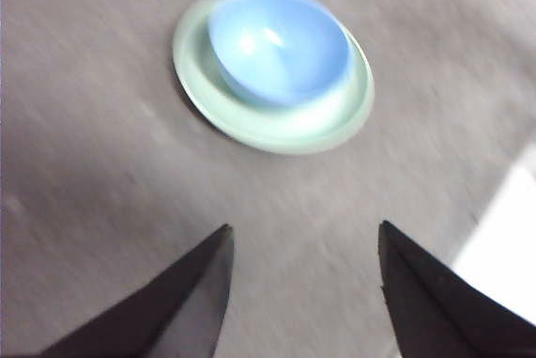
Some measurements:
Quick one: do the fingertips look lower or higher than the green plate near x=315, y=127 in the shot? Lower.
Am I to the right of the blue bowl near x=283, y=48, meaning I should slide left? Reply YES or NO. YES.
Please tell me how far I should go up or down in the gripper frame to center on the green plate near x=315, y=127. 2.9 inches down.
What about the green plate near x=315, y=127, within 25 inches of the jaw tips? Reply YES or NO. YES.
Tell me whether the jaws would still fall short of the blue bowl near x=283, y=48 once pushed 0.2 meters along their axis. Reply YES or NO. YES.
